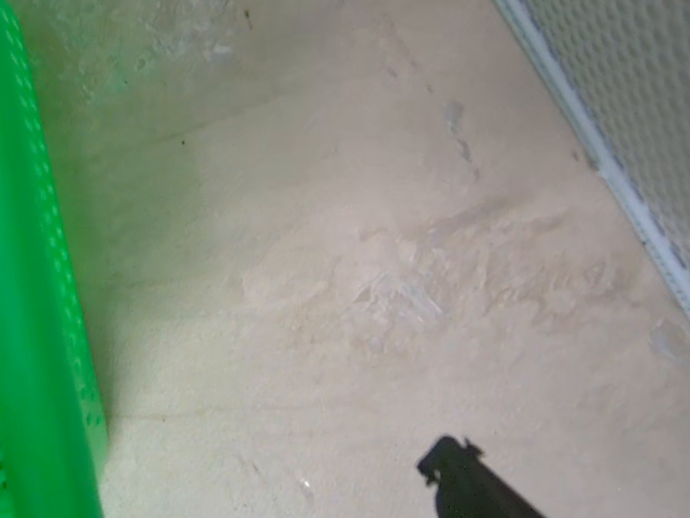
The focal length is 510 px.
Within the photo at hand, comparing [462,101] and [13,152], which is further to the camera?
[462,101]

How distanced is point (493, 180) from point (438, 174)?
0.016m

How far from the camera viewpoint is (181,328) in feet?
0.587

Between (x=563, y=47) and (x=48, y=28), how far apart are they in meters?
0.178

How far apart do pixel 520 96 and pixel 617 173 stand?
34 mm

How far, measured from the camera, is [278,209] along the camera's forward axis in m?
0.181

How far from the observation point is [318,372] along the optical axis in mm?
184

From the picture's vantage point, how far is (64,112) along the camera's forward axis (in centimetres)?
17.2

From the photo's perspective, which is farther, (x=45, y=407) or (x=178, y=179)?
(x=178, y=179)

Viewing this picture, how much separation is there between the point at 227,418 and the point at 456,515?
0.316 ft

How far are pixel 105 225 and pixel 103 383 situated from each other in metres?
0.055

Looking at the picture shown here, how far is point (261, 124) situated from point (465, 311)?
0.291 ft

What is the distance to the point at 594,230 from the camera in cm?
19.1

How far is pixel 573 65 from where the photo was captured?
173 millimetres

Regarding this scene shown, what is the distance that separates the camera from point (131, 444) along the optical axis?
0.178 meters

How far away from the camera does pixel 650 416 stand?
0.635ft

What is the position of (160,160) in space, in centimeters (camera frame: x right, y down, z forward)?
(-6.7, -3.4, 17.6)

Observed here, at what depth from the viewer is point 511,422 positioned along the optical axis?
19.0 centimetres

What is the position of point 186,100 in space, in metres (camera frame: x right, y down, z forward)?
(-0.058, -0.055, 0.176)

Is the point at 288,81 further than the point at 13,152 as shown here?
Yes

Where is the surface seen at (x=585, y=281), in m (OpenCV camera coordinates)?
(0.070, 0.005, 0.191)
